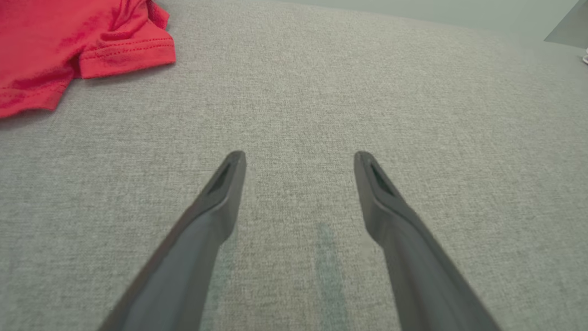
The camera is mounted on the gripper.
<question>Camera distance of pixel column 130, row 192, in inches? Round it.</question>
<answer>Maybe 5 in.</answer>
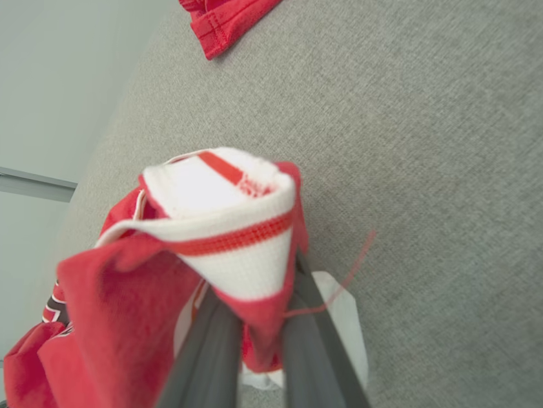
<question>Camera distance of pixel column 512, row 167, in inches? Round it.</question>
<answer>Maybe 4 in.</answer>
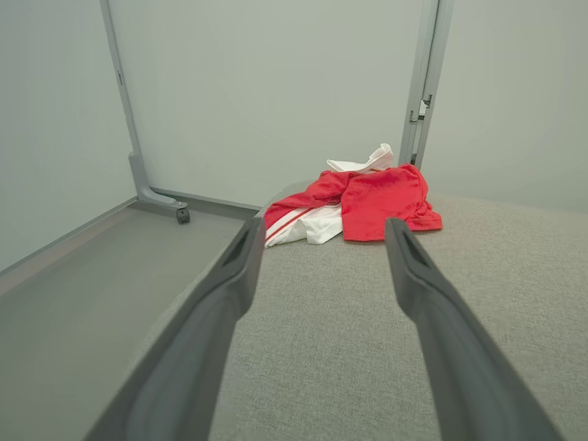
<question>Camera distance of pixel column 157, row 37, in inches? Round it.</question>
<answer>Maybe 34 in.</answer>
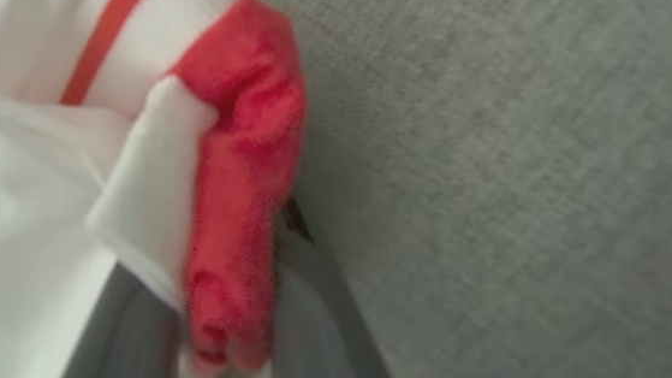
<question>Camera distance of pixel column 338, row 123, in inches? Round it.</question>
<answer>Maybe 4 in.</answer>
